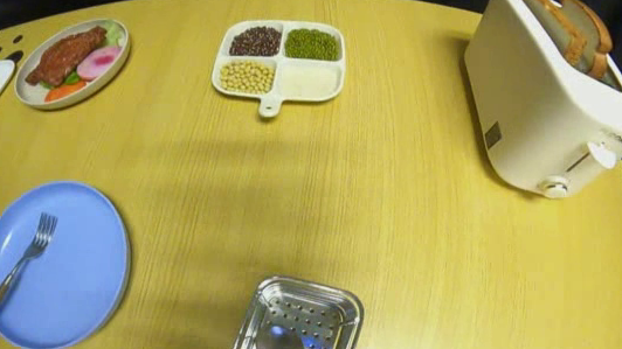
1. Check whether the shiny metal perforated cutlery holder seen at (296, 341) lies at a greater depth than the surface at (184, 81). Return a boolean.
false
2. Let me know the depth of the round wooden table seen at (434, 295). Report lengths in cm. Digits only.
32.5
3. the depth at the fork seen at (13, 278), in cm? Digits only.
31.1
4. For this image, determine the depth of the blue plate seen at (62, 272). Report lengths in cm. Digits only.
32.8
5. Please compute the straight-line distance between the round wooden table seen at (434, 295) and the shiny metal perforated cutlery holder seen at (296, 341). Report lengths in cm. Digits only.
13.8
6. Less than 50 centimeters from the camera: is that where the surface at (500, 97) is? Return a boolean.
true
